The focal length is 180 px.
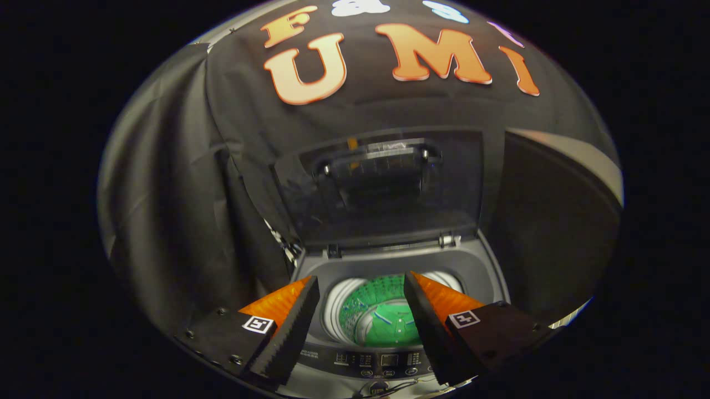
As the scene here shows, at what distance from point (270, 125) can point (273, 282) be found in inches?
37.34

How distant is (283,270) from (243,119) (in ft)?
3.124

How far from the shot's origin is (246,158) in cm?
67.1

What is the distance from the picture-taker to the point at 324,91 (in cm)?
50.9

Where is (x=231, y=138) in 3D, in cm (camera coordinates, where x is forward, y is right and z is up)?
(60.7, -57.8, 35.0)

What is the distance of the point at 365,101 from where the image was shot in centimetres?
52.1

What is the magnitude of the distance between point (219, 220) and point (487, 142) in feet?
3.755

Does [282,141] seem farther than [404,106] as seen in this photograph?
Yes

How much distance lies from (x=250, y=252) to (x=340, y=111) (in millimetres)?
867

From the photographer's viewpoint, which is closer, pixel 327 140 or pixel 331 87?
pixel 331 87

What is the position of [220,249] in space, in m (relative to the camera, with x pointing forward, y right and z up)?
(0.617, -0.630, -0.218)

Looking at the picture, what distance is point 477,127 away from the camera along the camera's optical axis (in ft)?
1.620

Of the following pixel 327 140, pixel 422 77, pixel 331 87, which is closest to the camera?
pixel 422 77

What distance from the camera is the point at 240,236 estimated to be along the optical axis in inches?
29.31

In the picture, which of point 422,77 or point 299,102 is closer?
point 422,77

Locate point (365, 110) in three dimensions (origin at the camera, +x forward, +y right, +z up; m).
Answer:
(0.539, 0.015, 0.379)

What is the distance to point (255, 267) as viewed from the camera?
0.816 metres

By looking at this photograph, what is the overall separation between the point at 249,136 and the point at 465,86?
890 millimetres

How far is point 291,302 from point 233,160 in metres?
0.823

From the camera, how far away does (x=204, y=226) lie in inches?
21.64

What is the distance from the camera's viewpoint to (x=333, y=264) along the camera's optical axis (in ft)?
1.037

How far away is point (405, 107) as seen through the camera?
512 millimetres

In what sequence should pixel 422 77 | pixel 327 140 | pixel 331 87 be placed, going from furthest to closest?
pixel 327 140 → pixel 331 87 → pixel 422 77
